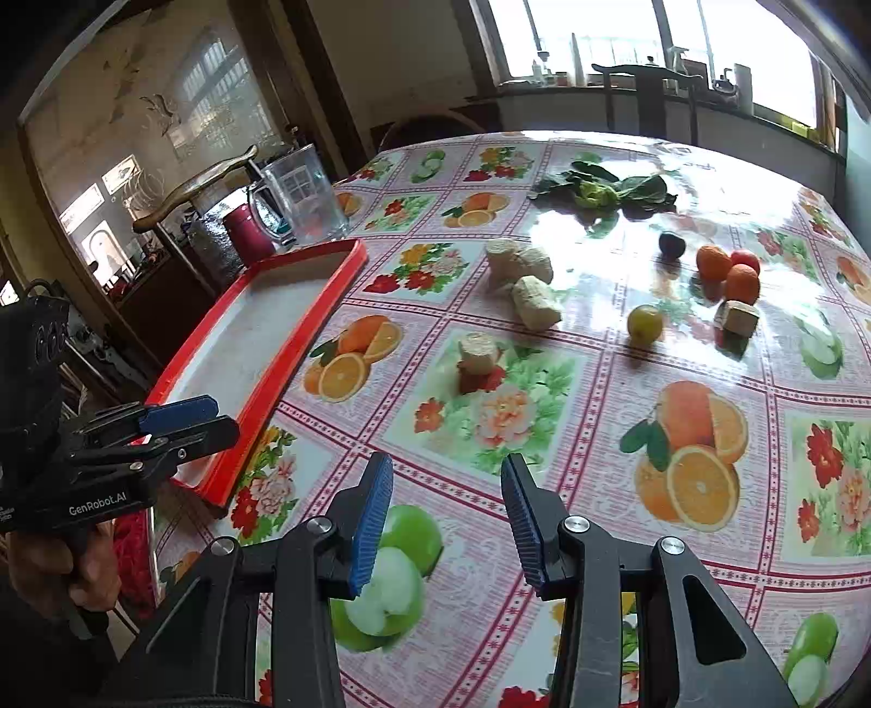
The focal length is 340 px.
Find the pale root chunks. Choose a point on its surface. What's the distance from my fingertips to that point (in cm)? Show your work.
Where the fingertips would meet: pixel (447, 467), depth ≈ 12.9 cm
Pale root chunks: pixel (535, 303), depth ≈ 21.2 cm
Ahead = object depth - fingertip depth = 21.2 - 12.9 = 8.3 cm
Right of the fingertips ≈ 5.9 cm
Down from the fingertips ≈ -8.4 cm
Straight-line distance = sqrt(ahead^2 + right^2 + down^2) = sqrt(8.3^2 + 5.9^2 + (-8.4)^2) = 13.2 cm
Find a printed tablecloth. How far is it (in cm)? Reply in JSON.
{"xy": [545, 415], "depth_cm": 18.5}
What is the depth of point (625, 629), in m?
0.100
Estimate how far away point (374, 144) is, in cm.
162.8
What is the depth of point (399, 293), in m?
0.303
